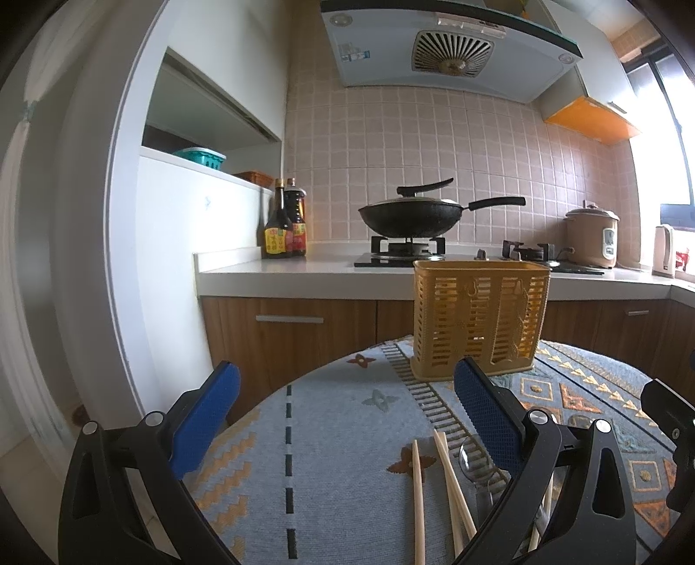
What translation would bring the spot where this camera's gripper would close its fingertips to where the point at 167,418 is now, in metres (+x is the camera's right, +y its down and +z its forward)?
(-0.057, 0.007, -0.067)

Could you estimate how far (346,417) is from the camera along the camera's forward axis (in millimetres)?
260

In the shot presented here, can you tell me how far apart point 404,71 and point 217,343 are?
3.975ft

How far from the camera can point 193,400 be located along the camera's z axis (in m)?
0.075

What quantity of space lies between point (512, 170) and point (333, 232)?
0.850m

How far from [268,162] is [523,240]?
1.164 metres

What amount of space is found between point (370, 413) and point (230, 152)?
3.984 ft

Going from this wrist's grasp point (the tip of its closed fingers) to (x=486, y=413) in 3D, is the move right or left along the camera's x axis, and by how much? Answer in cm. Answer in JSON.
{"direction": "right", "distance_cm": 4.9}

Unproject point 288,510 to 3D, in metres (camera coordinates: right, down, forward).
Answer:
(-0.044, 0.164, 0.143)

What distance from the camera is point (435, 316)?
30.0 centimetres

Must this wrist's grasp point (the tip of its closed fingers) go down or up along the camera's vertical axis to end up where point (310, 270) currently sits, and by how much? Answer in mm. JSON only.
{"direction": "up", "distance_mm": 72}

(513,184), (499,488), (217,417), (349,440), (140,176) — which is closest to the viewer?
(217,417)

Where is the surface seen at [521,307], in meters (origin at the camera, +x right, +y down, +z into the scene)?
(0.220, 0.025, 0.286)

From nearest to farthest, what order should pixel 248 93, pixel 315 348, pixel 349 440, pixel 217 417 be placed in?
pixel 217 417, pixel 349 440, pixel 315 348, pixel 248 93

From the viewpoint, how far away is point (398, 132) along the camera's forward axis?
3.170ft

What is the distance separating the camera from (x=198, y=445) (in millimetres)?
68

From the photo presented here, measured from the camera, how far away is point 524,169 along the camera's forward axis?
3.017ft

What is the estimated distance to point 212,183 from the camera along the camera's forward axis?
574 millimetres

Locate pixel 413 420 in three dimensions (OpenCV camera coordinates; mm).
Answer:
(69, 137, 247)

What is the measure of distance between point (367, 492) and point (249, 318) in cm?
45.2

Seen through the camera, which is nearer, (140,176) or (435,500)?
(435,500)

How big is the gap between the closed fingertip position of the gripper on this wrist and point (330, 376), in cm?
23.0

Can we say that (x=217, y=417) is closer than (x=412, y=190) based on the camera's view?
Yes

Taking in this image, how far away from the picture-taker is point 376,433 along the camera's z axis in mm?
232

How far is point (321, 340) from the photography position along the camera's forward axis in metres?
0.534

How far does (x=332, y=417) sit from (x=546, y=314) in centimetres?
50.2

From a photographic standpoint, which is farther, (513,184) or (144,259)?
(513,184)
